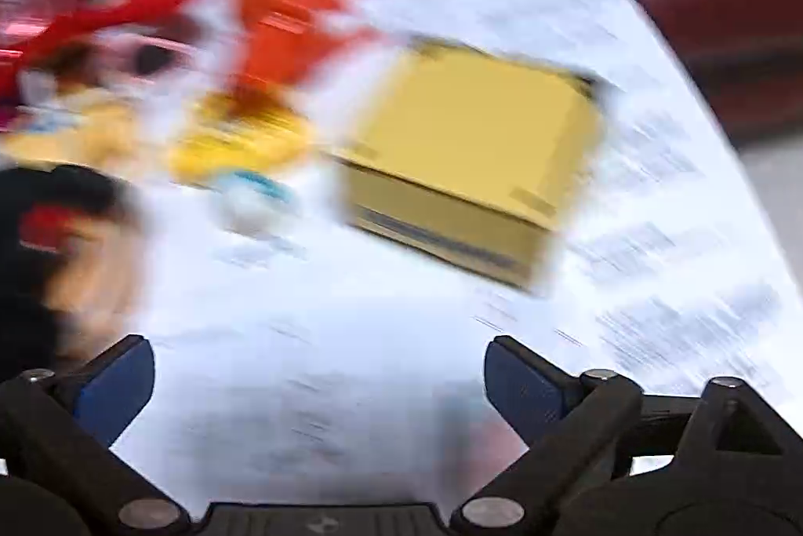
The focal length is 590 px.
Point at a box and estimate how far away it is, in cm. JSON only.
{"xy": [465, 166], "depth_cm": 24.6}
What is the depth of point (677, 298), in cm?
24.5
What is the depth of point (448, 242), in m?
0.266
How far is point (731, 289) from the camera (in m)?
0.237
